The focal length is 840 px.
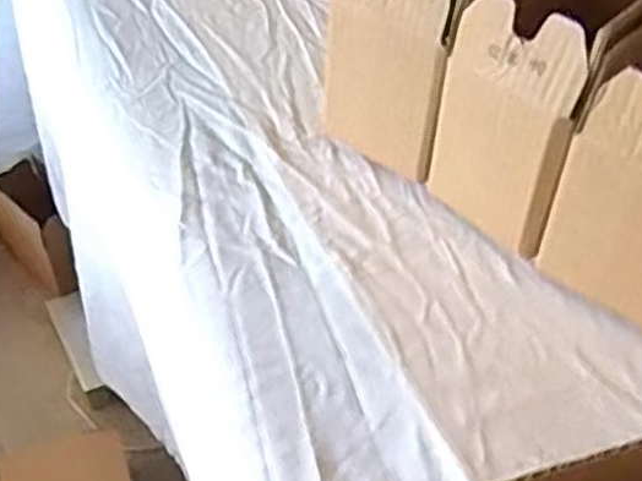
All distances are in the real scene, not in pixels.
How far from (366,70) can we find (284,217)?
0.419 ft

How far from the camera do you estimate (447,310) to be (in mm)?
578

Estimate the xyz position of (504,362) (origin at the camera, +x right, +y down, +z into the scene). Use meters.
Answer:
(0.120, 0.082, 0.552)

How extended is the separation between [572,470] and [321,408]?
0.829 ft

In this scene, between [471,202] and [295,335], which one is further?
[471,202]

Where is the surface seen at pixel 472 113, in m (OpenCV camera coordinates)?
(0.102, -0.084, 0.588)

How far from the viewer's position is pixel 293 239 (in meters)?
0.64

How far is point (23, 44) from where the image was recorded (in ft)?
4.24

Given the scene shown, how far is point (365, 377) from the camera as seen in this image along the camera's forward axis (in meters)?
0.54

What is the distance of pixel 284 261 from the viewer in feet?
2.04

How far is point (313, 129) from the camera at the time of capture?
72.5cm

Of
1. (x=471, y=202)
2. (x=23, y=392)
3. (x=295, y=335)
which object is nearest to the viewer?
(x=295, y=335)

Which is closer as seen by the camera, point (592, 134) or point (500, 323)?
point (592, 134)

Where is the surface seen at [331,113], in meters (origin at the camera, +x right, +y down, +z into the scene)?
(0.008, -0.104, 0.720)

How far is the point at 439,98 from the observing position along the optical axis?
0.61 meters

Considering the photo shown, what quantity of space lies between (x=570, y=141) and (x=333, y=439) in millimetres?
232

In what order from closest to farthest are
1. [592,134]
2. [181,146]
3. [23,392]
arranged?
[592,134] < [181,146] < [23,392]

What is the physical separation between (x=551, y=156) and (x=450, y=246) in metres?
0.11

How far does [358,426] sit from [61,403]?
0.96 meters

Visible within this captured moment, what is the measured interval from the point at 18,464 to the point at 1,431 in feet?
0.63

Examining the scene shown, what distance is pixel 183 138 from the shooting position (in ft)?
2.39

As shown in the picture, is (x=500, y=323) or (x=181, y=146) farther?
(x=181, y=146)

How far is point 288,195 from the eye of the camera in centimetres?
67.0
